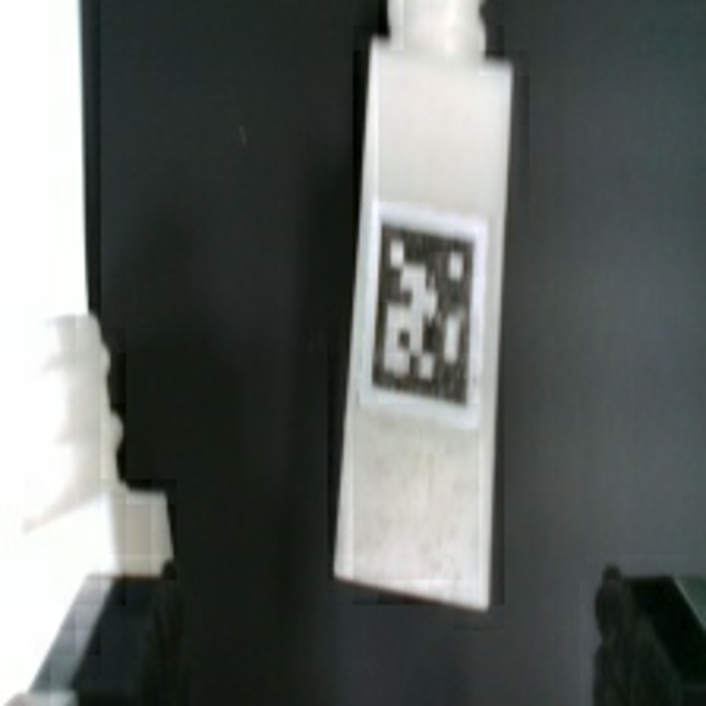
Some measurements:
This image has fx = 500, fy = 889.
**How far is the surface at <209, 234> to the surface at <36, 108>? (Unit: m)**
About 0.050 m apart.

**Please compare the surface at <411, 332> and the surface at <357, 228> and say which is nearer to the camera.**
That's the surface at <411, 332>.

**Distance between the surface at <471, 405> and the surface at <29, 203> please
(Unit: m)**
Just about 0.116 m.

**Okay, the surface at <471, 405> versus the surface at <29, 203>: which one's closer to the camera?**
It's the surface at <471, 405>.

